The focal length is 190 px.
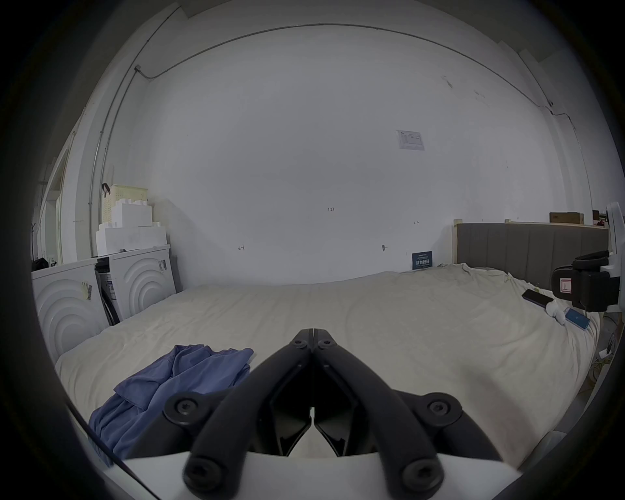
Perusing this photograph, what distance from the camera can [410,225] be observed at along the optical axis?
117.8cm

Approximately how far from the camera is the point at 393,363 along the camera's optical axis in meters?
0.370

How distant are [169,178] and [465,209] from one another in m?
2.503

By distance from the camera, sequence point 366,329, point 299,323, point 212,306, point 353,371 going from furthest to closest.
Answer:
1. point 212,306
2. point 299,323
3. point 366,329
4. point 353,371

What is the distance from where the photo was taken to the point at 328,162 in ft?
3.784

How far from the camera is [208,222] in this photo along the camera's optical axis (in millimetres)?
1226

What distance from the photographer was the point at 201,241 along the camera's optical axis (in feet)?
4.077

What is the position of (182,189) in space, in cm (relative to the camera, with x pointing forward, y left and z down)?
(120.4, 105.9, -49.3)

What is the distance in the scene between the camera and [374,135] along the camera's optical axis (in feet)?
3.657

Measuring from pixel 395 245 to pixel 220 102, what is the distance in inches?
72.22

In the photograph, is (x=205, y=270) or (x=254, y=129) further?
(x=205, y=270)

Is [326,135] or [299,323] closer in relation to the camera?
[299,323]

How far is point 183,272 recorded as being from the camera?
4.179 ft

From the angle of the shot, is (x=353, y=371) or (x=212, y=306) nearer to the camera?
(x=353, y=371)

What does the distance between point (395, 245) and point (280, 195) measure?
86.1 cm

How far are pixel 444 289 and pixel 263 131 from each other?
4.933ft

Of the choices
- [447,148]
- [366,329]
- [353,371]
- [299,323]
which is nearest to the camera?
[353,371]

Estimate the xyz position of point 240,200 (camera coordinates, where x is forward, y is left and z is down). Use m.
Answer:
(1.201, 0.513, -0.355)

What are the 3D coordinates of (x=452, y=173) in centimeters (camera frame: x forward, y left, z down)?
(111.4, -111.3, -61.5)

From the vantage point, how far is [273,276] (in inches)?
49.01

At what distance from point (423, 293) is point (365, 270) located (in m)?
0.509

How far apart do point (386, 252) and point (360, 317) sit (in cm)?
70.7

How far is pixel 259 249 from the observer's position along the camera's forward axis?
1231mm
